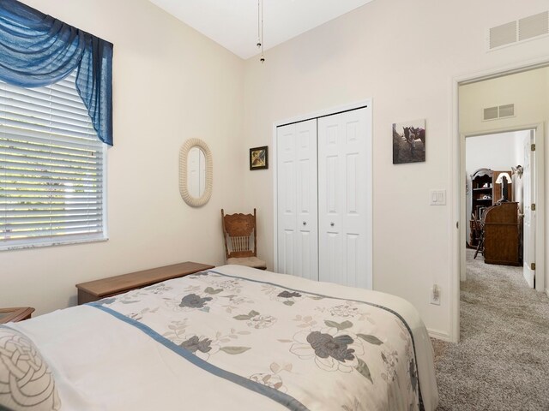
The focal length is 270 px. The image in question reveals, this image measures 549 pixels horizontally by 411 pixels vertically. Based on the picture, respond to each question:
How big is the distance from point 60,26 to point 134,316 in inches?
86.2

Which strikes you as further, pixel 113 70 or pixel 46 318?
pixel 113 70

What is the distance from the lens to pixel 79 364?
0.87 m

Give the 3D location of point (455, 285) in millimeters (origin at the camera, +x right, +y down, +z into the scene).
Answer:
(1507, 669, 2287)

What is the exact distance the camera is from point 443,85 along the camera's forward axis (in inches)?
91.6

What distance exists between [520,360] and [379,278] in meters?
1.10

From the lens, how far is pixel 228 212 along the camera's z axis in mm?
3510

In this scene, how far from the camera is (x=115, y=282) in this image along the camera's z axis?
2.10 metres

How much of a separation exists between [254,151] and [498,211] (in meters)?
4.60

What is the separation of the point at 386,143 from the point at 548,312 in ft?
7.94

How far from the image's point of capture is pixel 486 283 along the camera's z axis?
3.83 metres

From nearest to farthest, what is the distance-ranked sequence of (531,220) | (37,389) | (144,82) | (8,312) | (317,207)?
1. (37,389)
2. (8,312)
3. (144,82)
4. (317,207)
5. (531,220)

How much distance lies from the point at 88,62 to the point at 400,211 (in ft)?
9.60

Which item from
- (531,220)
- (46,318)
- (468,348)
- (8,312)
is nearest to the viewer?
(46,318)

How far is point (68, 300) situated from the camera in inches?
82.4

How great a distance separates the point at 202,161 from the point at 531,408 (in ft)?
10.6

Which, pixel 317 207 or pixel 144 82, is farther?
pixel 317 207

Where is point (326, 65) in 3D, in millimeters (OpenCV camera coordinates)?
(566, -1530, 2990)

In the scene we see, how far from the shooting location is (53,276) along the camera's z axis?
79.4 inches

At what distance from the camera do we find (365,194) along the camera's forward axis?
8.98ft

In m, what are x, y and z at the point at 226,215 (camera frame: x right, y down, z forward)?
(-0.59, 0.12, 3.40)

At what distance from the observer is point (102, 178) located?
231cm
